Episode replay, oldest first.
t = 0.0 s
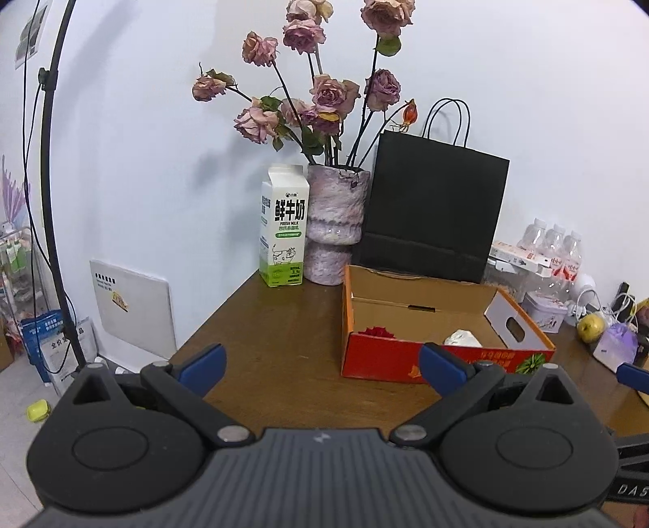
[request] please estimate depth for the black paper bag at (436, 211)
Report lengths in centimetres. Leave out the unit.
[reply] 54.3
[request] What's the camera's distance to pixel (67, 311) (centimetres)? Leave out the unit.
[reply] 52.2
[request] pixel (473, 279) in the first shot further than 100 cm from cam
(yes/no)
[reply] no
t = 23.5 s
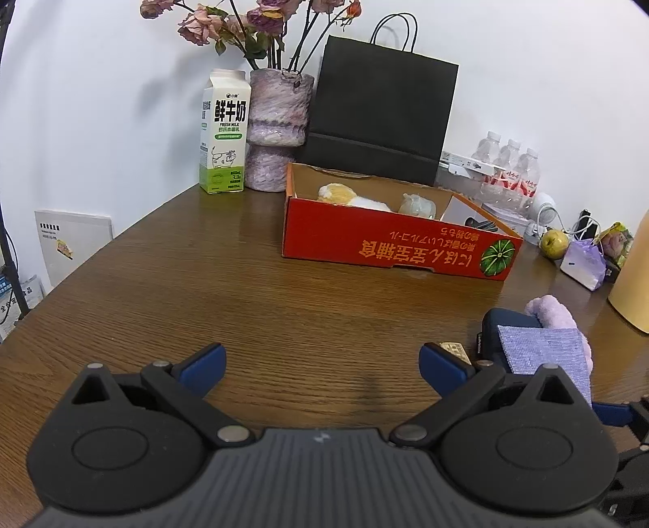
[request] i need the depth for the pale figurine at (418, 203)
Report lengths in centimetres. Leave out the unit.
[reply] 49.0
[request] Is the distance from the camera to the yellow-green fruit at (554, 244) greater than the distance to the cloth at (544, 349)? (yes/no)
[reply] yes
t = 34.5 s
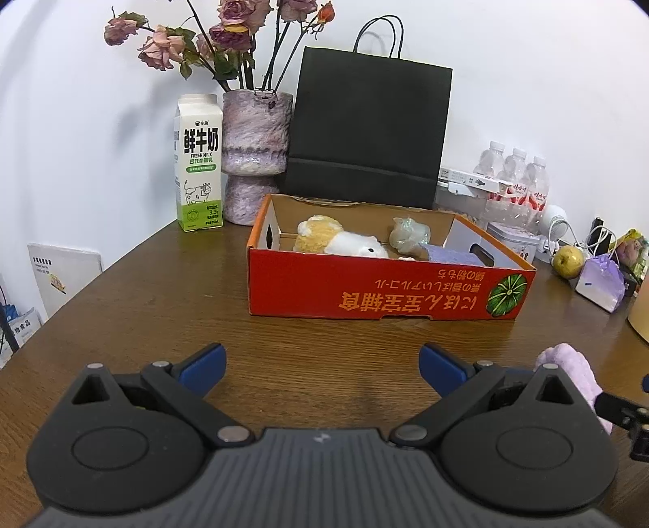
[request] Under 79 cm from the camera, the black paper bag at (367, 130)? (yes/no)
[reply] yes
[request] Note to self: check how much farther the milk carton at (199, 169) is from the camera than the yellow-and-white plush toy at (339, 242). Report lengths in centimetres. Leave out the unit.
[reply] 7.7
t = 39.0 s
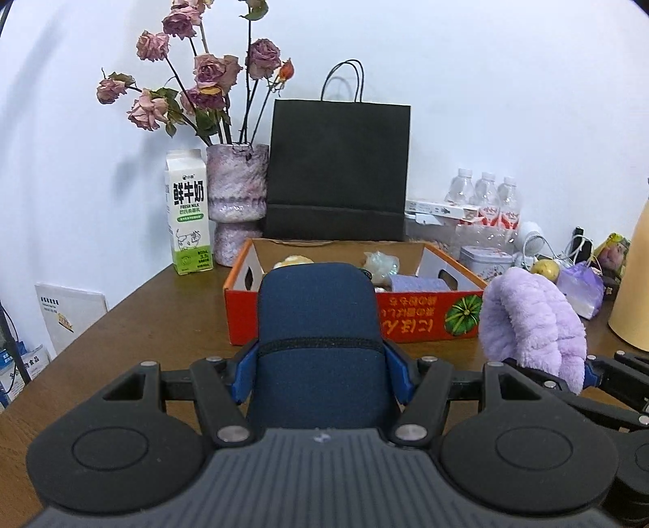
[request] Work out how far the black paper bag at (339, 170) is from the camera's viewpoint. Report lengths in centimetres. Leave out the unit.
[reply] 52.8
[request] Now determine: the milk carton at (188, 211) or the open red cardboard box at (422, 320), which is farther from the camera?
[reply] milk carton
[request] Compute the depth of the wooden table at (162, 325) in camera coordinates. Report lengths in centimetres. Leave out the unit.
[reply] 36.8
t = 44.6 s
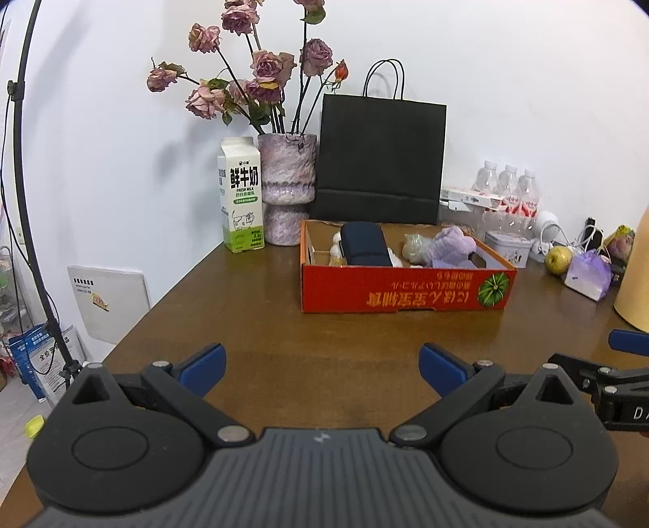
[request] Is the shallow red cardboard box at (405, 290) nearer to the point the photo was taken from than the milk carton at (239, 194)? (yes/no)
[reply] yes
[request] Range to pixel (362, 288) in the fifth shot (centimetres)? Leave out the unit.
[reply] 39.7
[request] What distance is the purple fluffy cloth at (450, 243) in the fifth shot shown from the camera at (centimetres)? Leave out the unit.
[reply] 47.3
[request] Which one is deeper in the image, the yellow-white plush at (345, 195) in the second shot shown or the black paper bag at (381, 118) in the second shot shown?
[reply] black paper bag
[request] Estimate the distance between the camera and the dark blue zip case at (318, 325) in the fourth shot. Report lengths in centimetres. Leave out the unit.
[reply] 13.9
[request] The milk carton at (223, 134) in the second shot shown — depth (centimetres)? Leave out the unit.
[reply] 48.2
